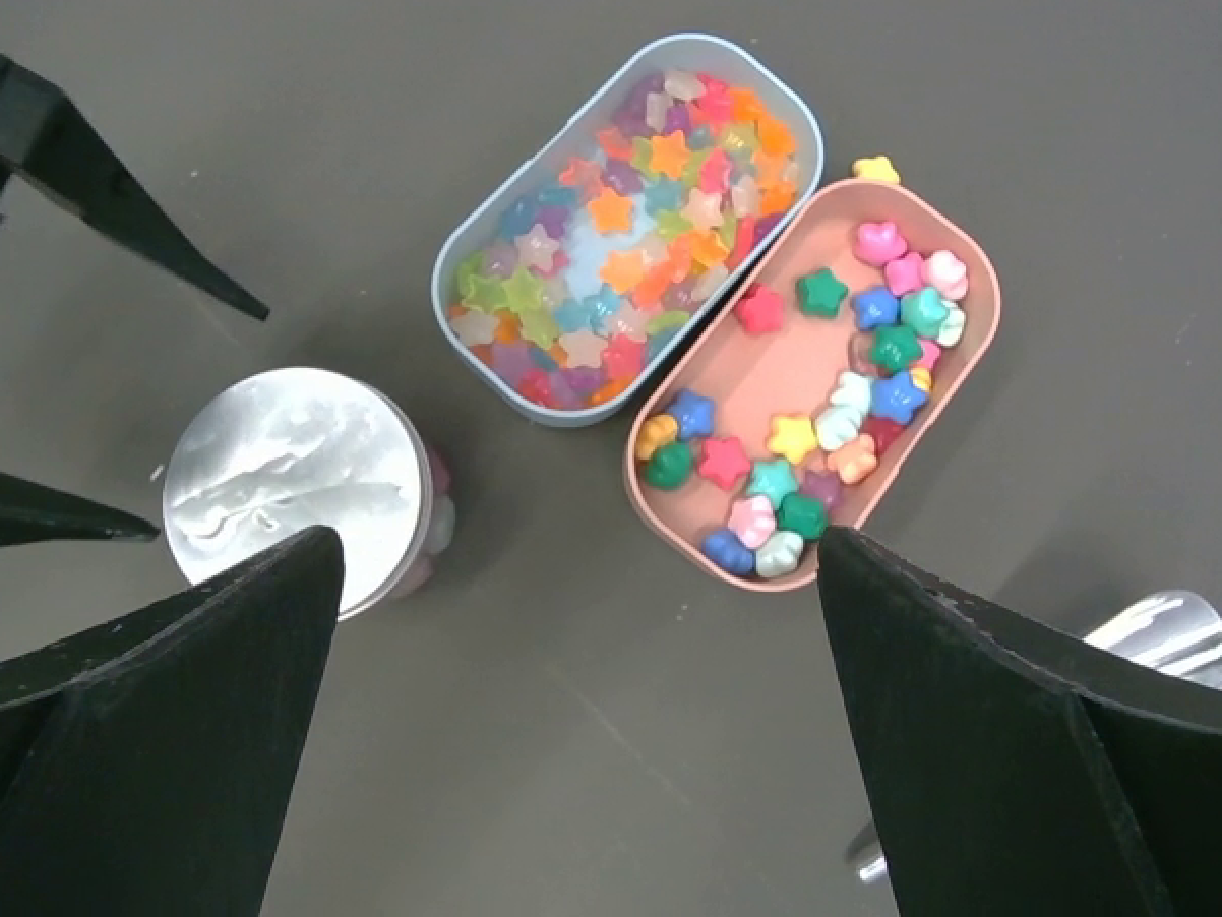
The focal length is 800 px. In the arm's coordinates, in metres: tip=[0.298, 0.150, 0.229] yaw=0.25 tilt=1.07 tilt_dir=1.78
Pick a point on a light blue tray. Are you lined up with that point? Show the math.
Light blue tray: at (623, 247)
Going straight down, the gripper lands at: (546, 573)
Gap right in the image ≈ 0.033 m
Gap up in the image ≈ 0.150 m
Image right, in the arm's axes = (cos(yaw), sin(yaw)) = (cos(0.25), sin(0.25)) = (0.969, 0.247)
Image up, in the arm's axes = (-sin(yaw), cos(yaw)) = (-0.247, 0.969)
Move = gap right × image right + gap up × image up = 0.033 × (0.969, 0.247) + 0.150 × (-0.247, 0.969) = (-0.005, 0.154) m
New position = tip + move = (0.298, 0.150) + (-0.005, 0.154) = (0.293, 0.304) m
Distance to move = √((-0.005)² + 0.154²) = 0.154 m
Lined up (within 0.02 m)? 0.154 ≥ 0.02, so no
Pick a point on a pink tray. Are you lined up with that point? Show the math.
Pink tray: at (804, 358)
Going straight down, the gripper lands at: (546, 573)
Gap right in the image ≈ 0.119 m
Gap up in the image ≈ 0.100 m
Image right, in the arm's axes = (cos(yaw), sin(yaw)) = (cos(0.25), sin(0.25)) = (0.969, 0.247)
Image up, in the arm's axes = (-sin(yaw), cos(yaw)) = (-0.247, 0.969)
Move = gap right × image right + gap up × image up = 0.119 × (0.969, 0.247) + 0.100 × (-0.247, 0.969) = (0.091, 0.126) m
New position = tip + move = (0.298, 0.150) + (0.091, 0.126) = (0.389, 0.276) m
Distance to move = √(0.091² + 0.126²) = 0.155 m
Lined up (within 0.02 m)? 0.155 ≥ 0.02, so no
